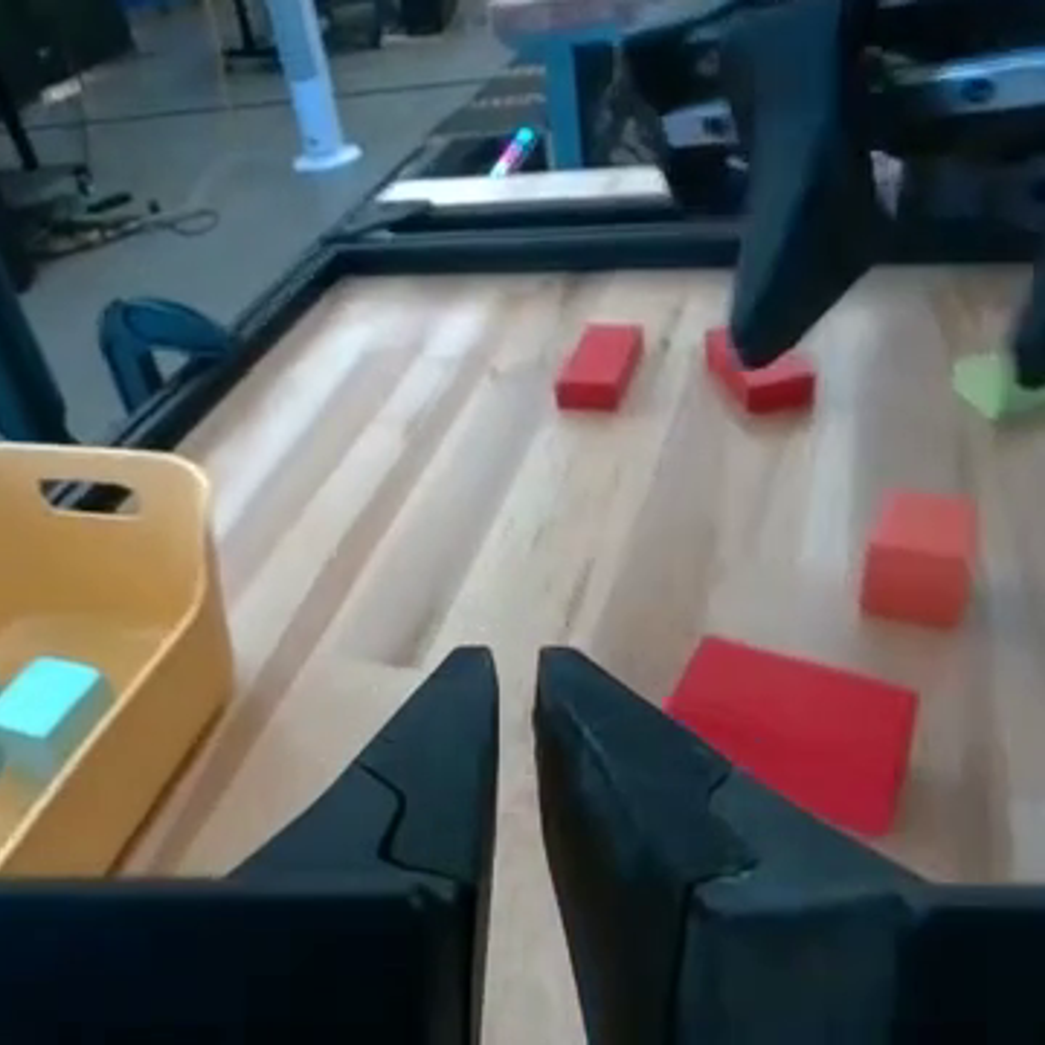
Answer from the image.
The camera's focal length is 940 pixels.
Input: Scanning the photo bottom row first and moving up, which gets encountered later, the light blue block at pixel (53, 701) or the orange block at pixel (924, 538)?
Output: The orange block
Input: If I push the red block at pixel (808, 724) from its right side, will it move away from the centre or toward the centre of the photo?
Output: Toward the centre
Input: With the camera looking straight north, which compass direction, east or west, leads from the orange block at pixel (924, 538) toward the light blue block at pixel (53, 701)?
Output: West
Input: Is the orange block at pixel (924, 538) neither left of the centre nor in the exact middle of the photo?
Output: Yes
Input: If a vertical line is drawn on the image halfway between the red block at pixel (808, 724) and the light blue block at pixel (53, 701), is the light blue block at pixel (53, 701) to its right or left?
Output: Left
